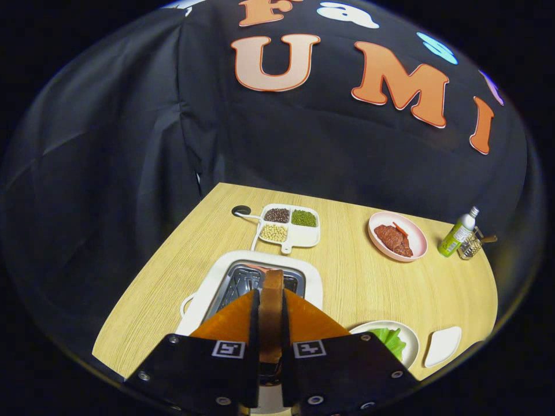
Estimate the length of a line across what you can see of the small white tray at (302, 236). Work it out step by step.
Actual size ≈ 15.5 cm
Edge pixels: (258, 226), (320, 233)
Size in the image = √((320 − 258)² + (233 − 226)²) = 62 px
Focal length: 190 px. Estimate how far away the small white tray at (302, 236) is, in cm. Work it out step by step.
Distance = focal length × actual size / size in the image = 190 × 15.5 / 62 = 47.5 cm
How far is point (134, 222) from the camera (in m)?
0.644
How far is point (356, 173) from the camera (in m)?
0.630
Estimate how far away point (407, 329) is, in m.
0.223
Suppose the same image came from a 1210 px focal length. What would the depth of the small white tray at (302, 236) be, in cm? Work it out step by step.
Distance = focal length × actual size / size in the image = 1210 × 15.5 / 62 = 302.5 cm
